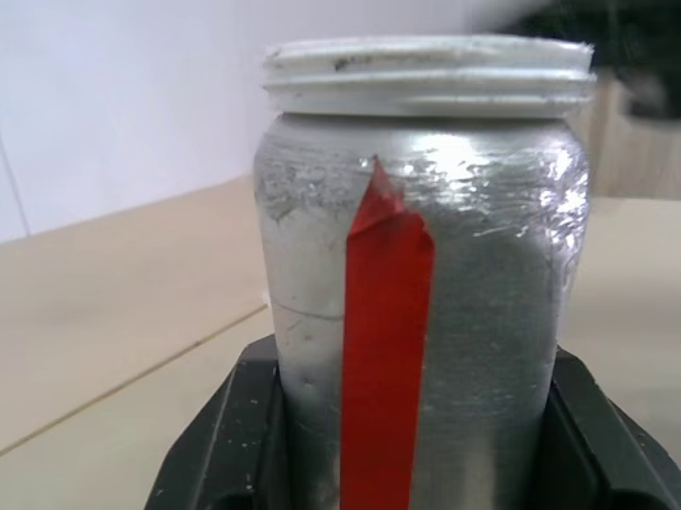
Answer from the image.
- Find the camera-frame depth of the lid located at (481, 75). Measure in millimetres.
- 55 millimetres
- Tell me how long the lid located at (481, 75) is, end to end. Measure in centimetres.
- 3.9 centimetres
